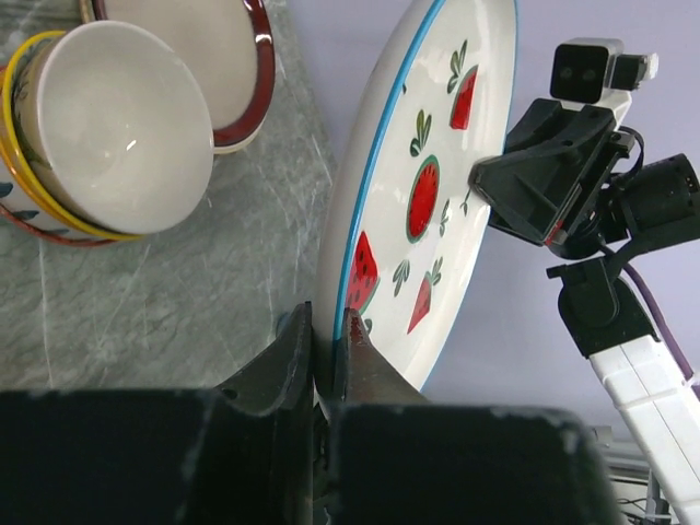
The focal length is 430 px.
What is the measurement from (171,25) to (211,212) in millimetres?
169

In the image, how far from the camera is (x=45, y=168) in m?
0.206

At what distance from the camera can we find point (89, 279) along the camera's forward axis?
325 mm

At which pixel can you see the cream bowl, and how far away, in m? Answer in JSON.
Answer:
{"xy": [121, 131], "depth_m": 0.273}

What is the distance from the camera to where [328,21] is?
59.9cm

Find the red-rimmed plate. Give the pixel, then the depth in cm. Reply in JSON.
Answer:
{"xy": [235, 56], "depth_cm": 43.6}

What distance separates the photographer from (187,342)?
15.45 inches

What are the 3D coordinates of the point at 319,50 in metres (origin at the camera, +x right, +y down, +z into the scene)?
(-0.041, -0.311, 0.617)

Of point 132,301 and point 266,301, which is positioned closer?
point 132,301

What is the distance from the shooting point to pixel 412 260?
209mm

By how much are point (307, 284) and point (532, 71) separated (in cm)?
38.5

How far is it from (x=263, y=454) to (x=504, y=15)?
0.686 feet

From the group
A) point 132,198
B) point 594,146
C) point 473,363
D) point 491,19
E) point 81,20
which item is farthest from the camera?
point 473,363

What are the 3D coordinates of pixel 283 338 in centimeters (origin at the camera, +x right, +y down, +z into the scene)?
(-1.7, 1.9, 11.1)

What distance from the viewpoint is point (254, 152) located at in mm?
494

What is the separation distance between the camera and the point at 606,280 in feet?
1.143

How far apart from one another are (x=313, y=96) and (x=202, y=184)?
370mm

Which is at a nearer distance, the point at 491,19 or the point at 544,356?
the point at 491,19

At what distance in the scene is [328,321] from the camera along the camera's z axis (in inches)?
4.44
